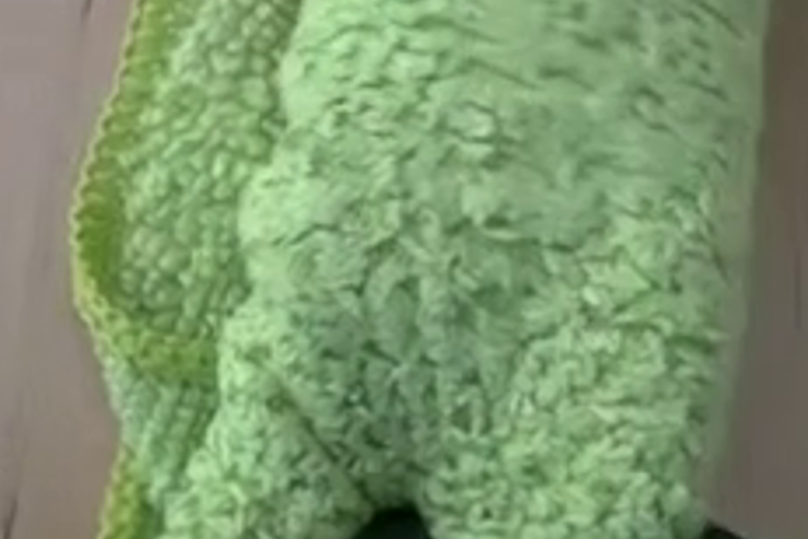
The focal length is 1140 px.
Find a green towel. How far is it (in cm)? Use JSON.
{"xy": [410, 218], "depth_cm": 9.0}
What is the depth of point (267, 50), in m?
0.097
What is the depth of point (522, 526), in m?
0.091
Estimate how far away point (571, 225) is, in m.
0.093
